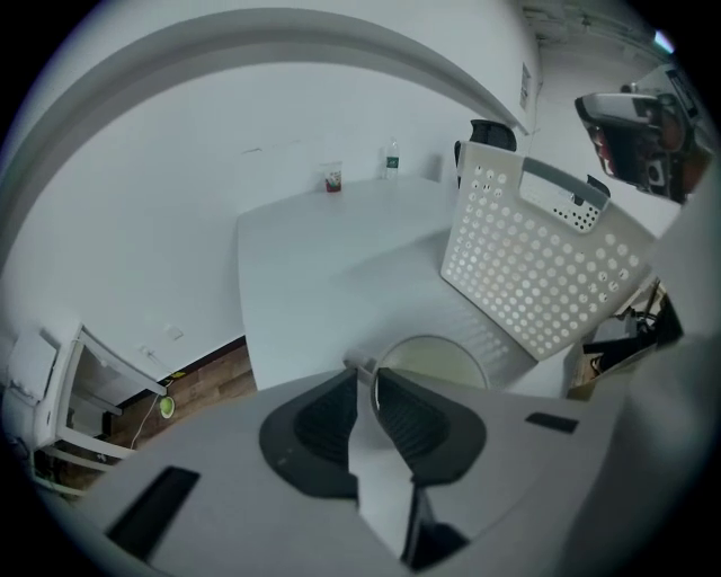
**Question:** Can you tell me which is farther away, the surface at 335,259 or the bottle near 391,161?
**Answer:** Between the bottle near 391,161 and the surface at 335,259, the one that lies farther from the camera is the bottle near 391,161.

